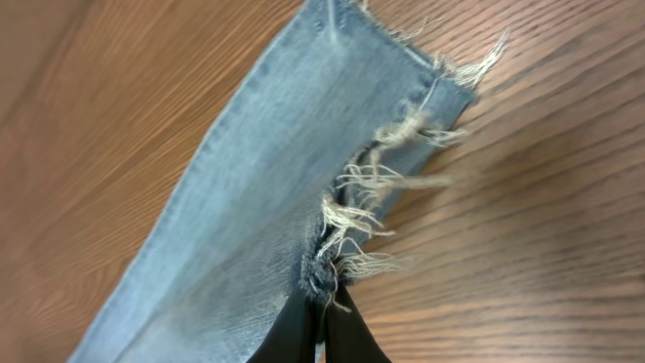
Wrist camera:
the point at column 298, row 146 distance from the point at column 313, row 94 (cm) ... 4
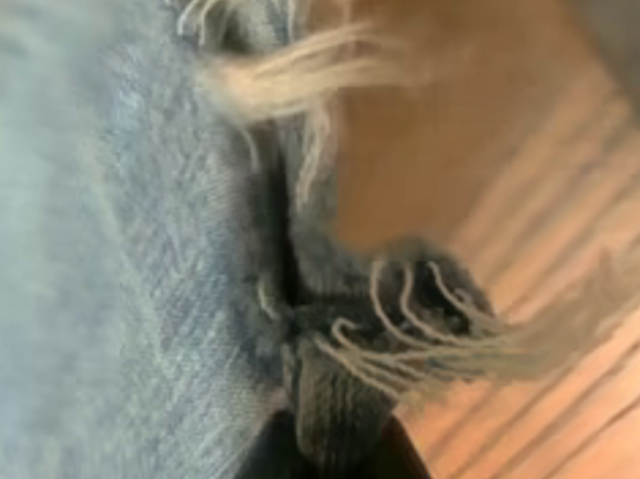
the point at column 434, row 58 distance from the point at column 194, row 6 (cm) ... 6
